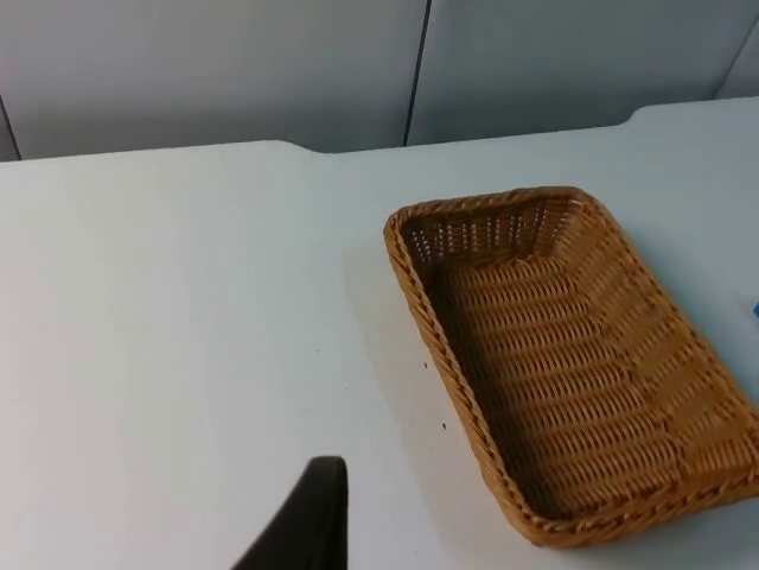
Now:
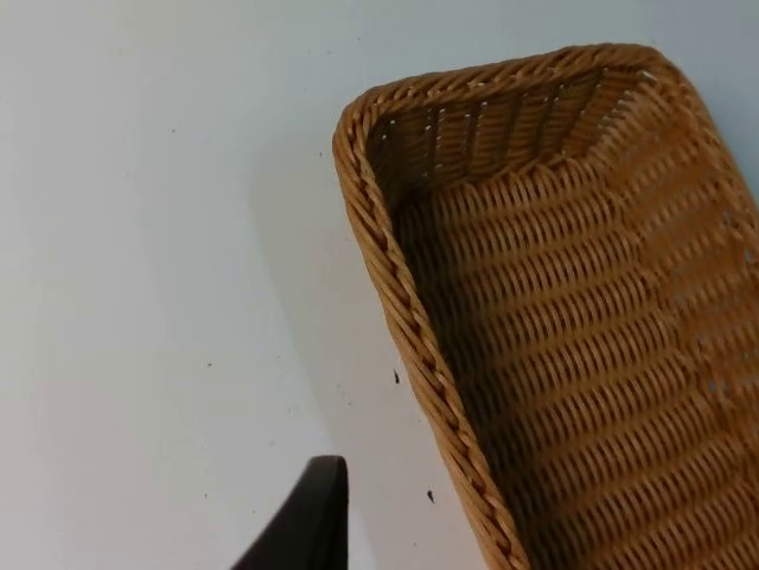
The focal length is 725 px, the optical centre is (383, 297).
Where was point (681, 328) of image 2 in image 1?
[616, 346]
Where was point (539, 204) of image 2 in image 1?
[519, 281]
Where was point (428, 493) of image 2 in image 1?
[443, 427]
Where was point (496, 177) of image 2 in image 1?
[490, 265]
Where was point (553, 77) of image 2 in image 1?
[511, 201]
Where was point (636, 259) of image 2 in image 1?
[585, 310]
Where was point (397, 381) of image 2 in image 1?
[426, 367]
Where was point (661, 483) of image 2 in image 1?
[602, 430]
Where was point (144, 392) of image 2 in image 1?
[278, 363]
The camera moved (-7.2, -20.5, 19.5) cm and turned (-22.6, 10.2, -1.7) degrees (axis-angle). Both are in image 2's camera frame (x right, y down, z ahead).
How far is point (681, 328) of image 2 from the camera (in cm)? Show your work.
In image 1: (616, 346)
Lens distortion: small
With the camera's turn undone = (616, 346) rotated by (22.6, -10.2, 1.7) degrees = (489, 60)
Disparity in y = 60 - 328 = -268 px
Pixels from centre = 60 - 297 = -237 px
Depth = (focal length · move down - pixels from centre · move ahead) / disparity = (725 · (-20.5) - (-237) · 19.5) / (-268) = (-14862.5 - (-4621.5)) / (-268) = -10241 / (-268) = 38.2 cm
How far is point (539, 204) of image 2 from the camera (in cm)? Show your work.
In image 1: (519, 281)
Lens distortion: small
With the camera's turn undone = (519, 281) rotated by (22.6, -10.2, 1.7) degrees = (398, -19)
Disparity in y = -19 - 204 = -223 px
Pixels from centre = -19 - 297 = -316 px
Depth = (focal length · move down - pixels from centre · move ahead) / disparity = (725 · (-20.5) - (-316) · 19.5) / (-223) = (-14862.5 - (-6162)) / (-223) = -8700.5 / (-223) = 39.0 cm
